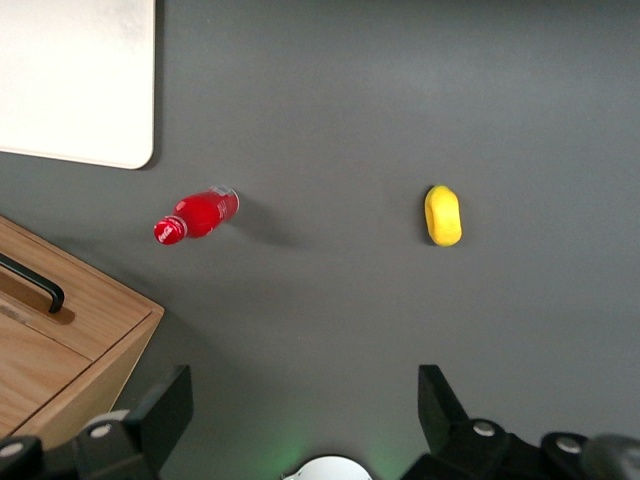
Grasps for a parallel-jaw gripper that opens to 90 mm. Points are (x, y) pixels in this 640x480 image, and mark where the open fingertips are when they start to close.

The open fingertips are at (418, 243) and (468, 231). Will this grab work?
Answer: Yes

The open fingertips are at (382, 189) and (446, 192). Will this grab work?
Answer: No

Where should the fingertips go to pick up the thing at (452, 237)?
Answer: [[419, 218], [461, 212]]

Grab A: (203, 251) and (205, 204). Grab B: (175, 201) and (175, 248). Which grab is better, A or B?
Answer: B

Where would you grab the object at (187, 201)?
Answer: [[170, 203], [196, 241]]

